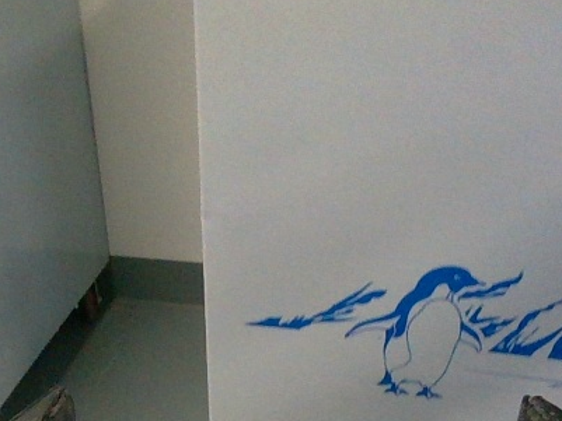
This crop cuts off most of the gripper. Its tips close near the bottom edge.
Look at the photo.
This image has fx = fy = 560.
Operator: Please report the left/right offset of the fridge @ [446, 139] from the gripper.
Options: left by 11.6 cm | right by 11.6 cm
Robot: right by 11.6 cm
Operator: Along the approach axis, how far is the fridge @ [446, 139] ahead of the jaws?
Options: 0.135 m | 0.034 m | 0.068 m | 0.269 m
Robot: 0.269 m
